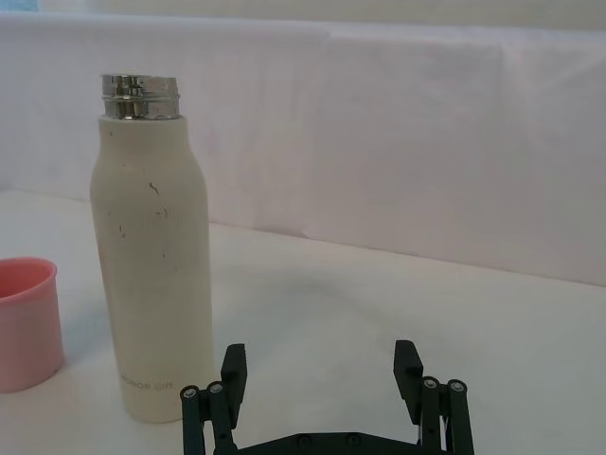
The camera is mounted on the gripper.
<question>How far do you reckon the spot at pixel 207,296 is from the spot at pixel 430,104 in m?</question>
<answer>0.367 metres</answer>
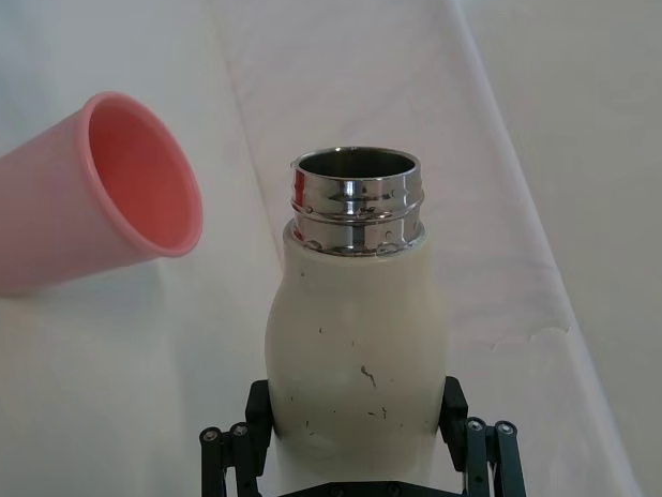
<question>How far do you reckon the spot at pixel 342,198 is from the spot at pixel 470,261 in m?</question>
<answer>0.376 metres</answer>
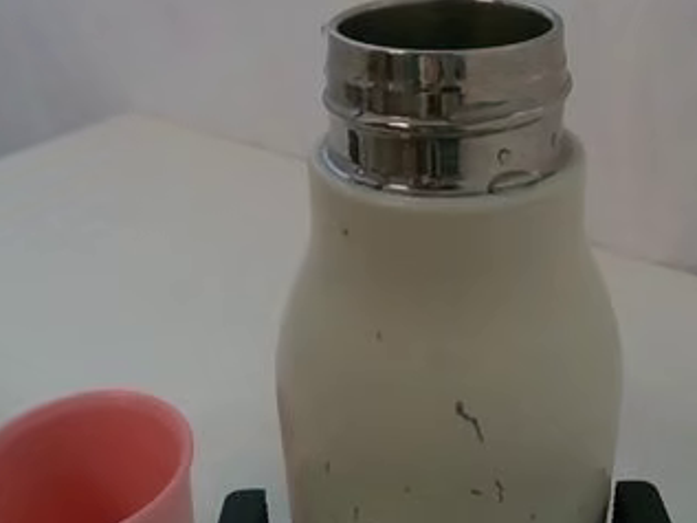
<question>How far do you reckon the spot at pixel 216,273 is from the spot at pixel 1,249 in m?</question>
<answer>0.151 metres</answer>
